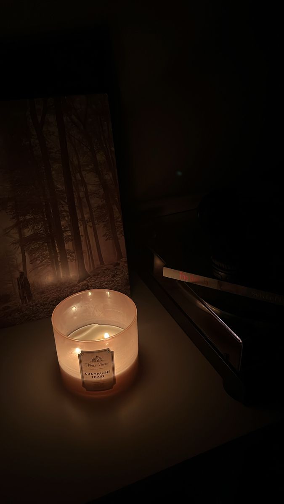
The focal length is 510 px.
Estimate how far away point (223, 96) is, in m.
0.791
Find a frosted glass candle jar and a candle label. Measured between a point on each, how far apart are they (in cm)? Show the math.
Frosted glass candle jar: pixel (97, 341), depth ~ 57.2 cm
Candle label: pixel (97, 370), depth ~ 58.2 cm
Offset in the image plane ~ 3.5 cm
Depth offset = 58.2 - 57.2 = 1.0 cm
Distance = sqrt(offset in the image plane**2 + depth offset**2) = sqrt(3.5**2 + 1.0**2) = 3.6 cm
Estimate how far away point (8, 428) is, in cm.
57.2
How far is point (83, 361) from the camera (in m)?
0.576
